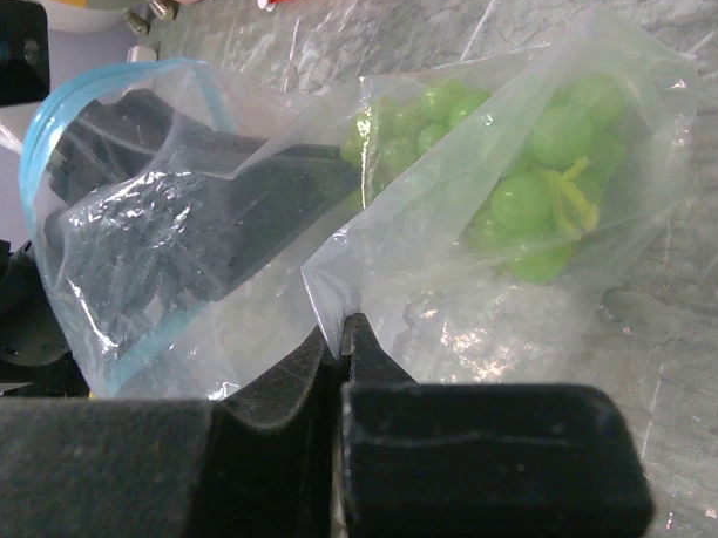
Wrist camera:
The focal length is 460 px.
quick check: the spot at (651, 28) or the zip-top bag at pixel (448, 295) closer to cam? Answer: the spot at (651, 28)
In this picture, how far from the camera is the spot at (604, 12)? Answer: ~16.5 cm
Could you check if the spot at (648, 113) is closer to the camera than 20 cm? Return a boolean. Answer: true
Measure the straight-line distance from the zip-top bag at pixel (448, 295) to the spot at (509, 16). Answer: ~12.4 cm
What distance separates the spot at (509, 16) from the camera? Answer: ~19.6 cm
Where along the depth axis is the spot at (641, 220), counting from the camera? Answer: ~15.5 cm
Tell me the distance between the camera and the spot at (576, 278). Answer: ~17.0 cm
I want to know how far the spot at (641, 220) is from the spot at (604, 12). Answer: ~7.9 cm
